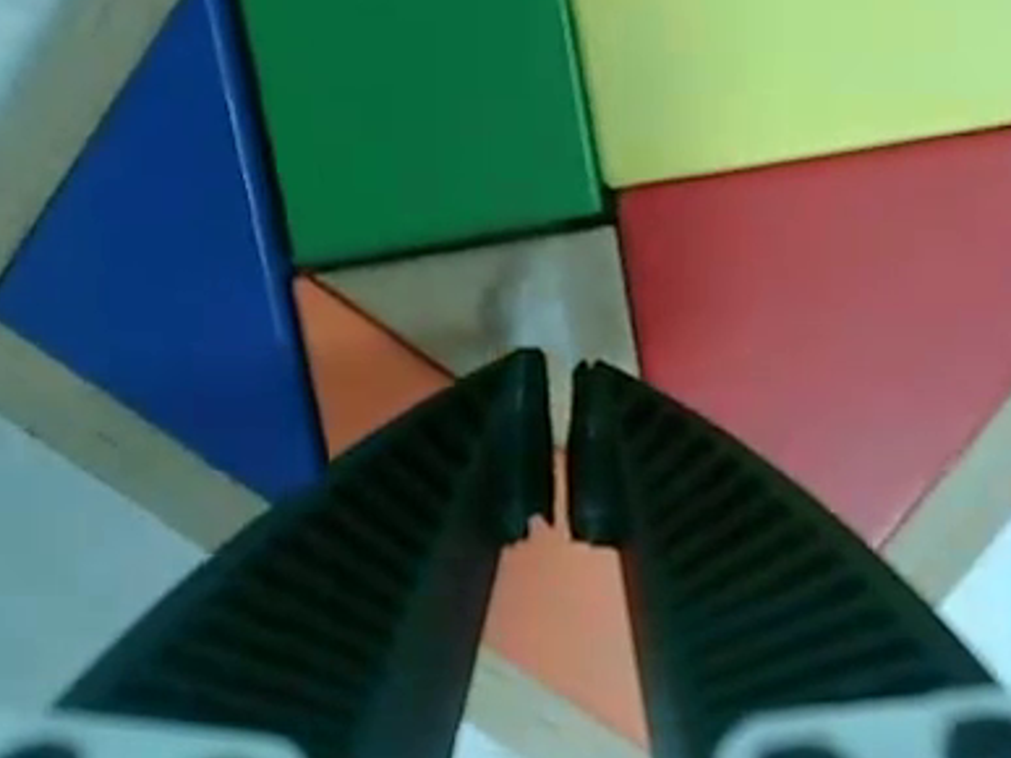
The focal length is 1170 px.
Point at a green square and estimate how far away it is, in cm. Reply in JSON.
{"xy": [408, 35], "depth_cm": 12.9}
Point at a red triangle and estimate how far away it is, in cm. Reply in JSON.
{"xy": [845, 309], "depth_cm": 13.5}
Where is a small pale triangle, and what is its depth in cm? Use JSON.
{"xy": [479, 304], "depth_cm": 13.7}
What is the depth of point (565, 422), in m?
0.139
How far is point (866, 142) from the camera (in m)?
0.130
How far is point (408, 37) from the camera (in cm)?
12.9
